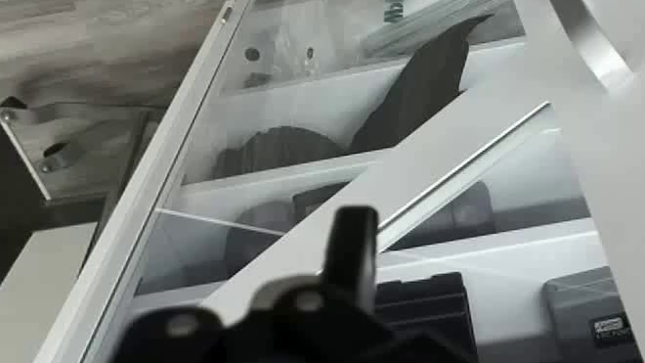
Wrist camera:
From the camera's point of view, is the spot at (292, 145) more than 800 mm away? (Y/N)
Y.
closer to camera: the spot at (169, 154) or the spot at (134, 25)?
The spot at (169, 154).
How far from the camera would you say the spot at (381, 330) is?
106 mm.
